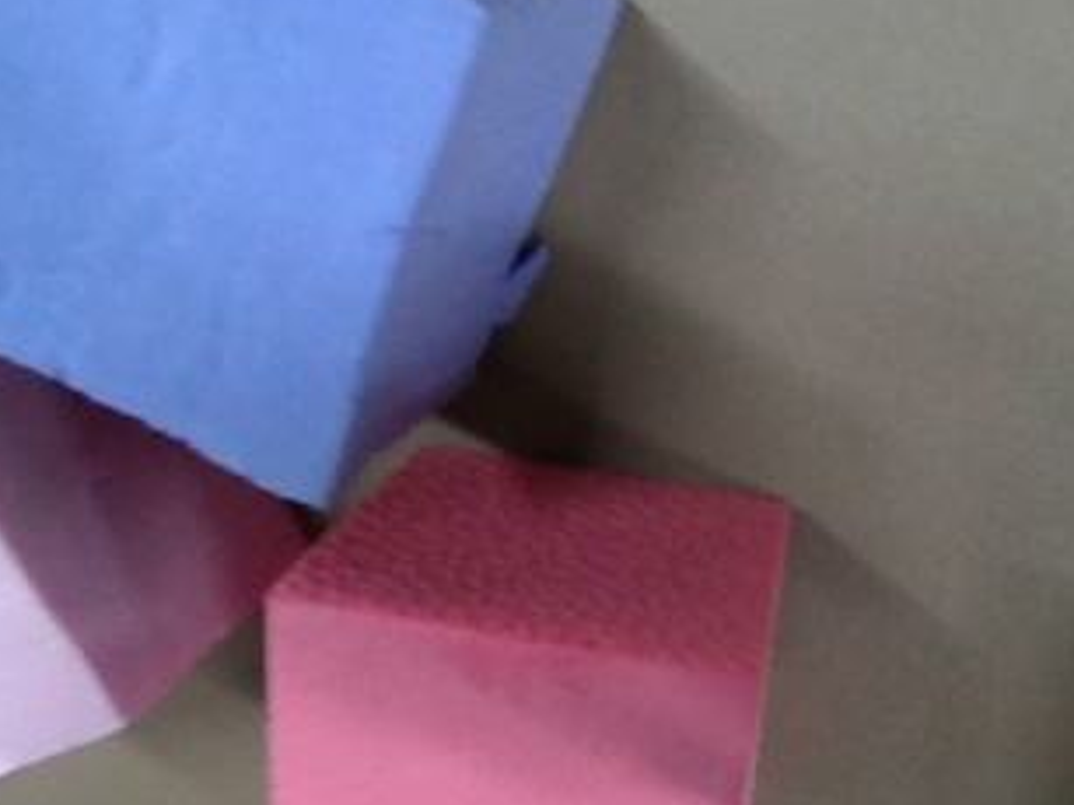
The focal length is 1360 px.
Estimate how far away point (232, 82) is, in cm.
14.2
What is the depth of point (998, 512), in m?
0.210
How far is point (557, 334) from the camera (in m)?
0.210
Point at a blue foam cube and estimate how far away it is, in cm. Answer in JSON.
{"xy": [236, 117], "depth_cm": 14.3}
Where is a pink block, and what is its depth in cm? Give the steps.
Location: (516, 666)
Edge pixels: (269, 707), (750, 781)
Span in pixels = sqrt((750 - 269)^2 + (781 - 707)^2) = 487 px
True span: about 6.0 cm
Depth = focal length * true span / span in pixels = 1360 * 6.0 / 487 = 16.8 cm
